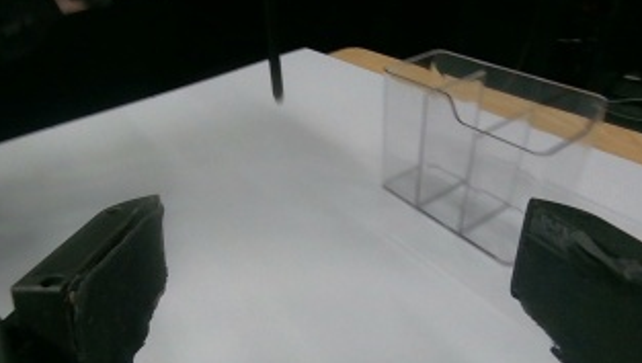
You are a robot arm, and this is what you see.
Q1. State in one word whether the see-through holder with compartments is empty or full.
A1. Empty

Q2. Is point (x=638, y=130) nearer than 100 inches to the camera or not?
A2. yes

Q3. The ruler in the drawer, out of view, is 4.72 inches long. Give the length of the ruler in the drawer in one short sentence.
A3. The ruler in the drawer is 4.72 inches long.

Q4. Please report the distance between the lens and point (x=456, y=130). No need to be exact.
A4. 11 inches

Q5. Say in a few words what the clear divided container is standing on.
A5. the white tabletop

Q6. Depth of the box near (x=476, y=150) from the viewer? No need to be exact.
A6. 11 inches

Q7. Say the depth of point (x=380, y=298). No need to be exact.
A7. 11 inches

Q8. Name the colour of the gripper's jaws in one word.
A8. Black

